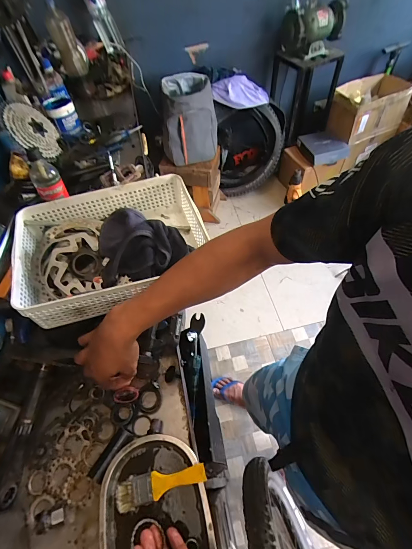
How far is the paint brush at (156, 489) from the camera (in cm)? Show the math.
Edge pixels: (115, 501), (203, 465)
Real span parallel to the image plane ≈ 14.3 cm
Apparent span = √((203 - 115)² + (501 - 465)²) = 95 px
Focal length ≈ 290 px
Distance from the camera = focal length · real span / apparent span = 290 · 14.3 / 95 = 43.7 cm
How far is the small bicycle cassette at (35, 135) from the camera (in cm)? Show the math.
Edge pixels: (5, 106), (59, 155)
Real span parallel to the image plane ≈ 23.3 cm
Apparent span = √((59 - 5)² + (155 - 106)²) = 73 px
Distance from the camera = focal length · real span / apparent span = 290 · 23.3 / 73 = 92.6 cm
